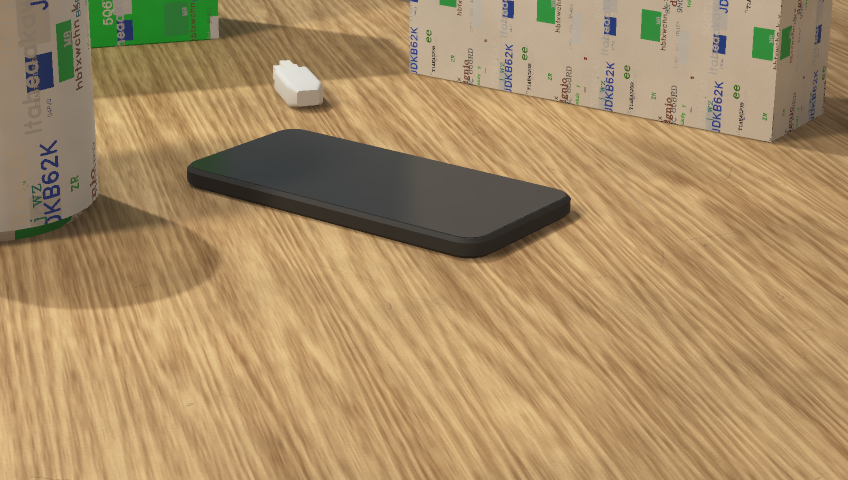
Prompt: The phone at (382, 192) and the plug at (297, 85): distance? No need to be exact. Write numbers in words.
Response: Fifteen centimetres.

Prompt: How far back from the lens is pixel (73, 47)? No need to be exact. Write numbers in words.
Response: Seventy-two centimetres.

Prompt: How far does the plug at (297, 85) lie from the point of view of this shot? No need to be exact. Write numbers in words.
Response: Eighty-nine centimetres.

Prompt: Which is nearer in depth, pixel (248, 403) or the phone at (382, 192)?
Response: Pixel (248, 403).

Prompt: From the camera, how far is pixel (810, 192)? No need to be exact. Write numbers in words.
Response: Seventy-eight centimetres.

